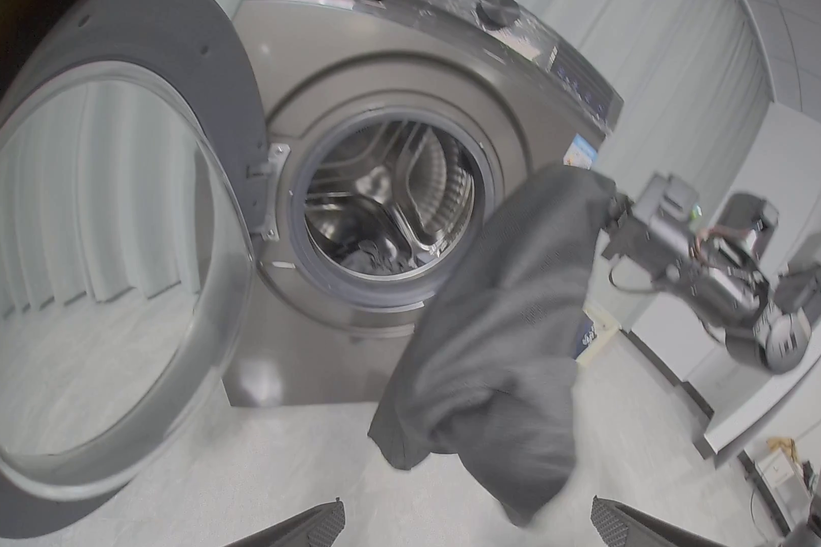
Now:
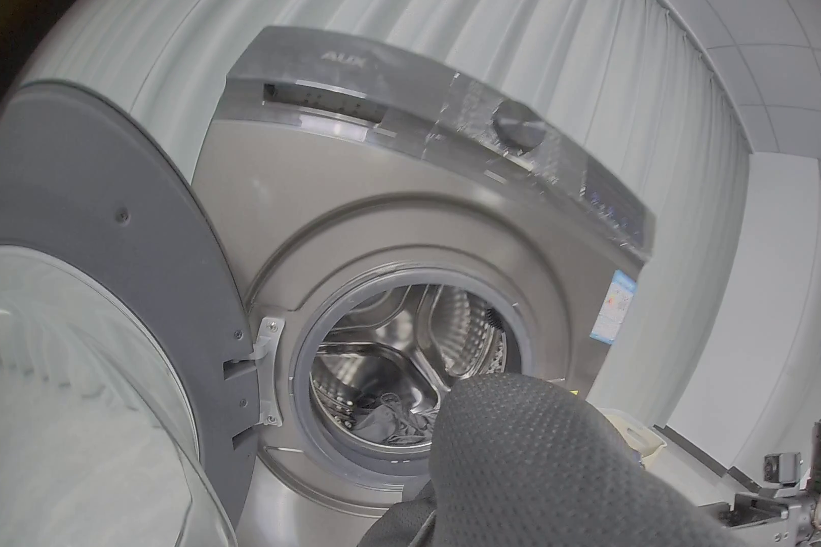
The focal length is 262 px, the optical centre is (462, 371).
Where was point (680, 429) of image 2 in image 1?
[643, 336]
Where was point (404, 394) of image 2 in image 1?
[381, 247]
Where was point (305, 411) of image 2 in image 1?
[300, 229]
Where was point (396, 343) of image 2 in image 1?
[376, 196]
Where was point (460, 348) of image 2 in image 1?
[437, 204]
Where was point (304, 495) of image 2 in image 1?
[293, 310]
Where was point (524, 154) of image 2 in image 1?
[500, 30]
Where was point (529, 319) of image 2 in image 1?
[493, 162]
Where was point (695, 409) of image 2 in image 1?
[660, 321]
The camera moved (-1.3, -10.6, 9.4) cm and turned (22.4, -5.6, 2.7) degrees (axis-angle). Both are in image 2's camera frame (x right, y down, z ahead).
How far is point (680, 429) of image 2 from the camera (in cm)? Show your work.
Same point in image 1: (643, 336)
Lens distortion: too large to triangulate
Estimated depth ≈ 184.3 cm
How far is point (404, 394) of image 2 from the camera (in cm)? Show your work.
Same point in image 1: (381, 247)
Lens distortion: too large to triangulate
Estimated depth ≈ 68.6 cm
